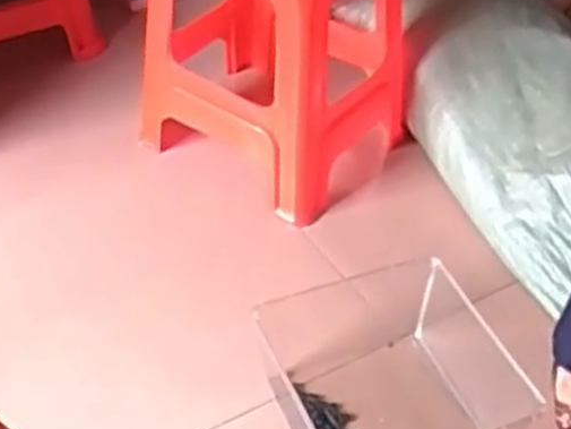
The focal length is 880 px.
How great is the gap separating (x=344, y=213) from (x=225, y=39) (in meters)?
0.477

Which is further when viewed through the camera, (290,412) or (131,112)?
(131,112)

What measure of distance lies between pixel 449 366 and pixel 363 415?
17.7 centimetres

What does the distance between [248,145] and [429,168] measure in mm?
365

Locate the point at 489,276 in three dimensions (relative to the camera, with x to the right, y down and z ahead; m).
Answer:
(0.347, 0.107, 1.501)

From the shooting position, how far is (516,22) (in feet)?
5.280

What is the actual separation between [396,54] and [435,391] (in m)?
0.601

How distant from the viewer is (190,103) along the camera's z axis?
1.620m

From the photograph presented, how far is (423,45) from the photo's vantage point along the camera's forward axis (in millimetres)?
1682

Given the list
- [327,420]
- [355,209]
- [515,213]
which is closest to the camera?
[327,420]

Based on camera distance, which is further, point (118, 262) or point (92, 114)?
point (92, 114)

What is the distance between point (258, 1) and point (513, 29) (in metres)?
0.494

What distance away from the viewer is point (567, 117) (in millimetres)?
1446

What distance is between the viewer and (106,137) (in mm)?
1744

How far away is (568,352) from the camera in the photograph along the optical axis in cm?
118.8

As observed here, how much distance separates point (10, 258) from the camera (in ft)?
4.867

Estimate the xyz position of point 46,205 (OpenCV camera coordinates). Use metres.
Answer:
(-0.411, -0.015, 1.516)

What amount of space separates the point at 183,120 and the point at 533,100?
62.2 centimetres

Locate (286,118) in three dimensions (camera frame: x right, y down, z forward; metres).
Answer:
(0.002, -0.161, 1.498)

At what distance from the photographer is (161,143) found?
1699 millimetres

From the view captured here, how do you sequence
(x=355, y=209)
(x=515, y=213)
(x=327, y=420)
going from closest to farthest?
(x=327, y=420), (x=515, y=213), (x=355, y=209)

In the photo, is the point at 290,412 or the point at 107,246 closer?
the point at 290,412

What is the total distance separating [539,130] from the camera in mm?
1459
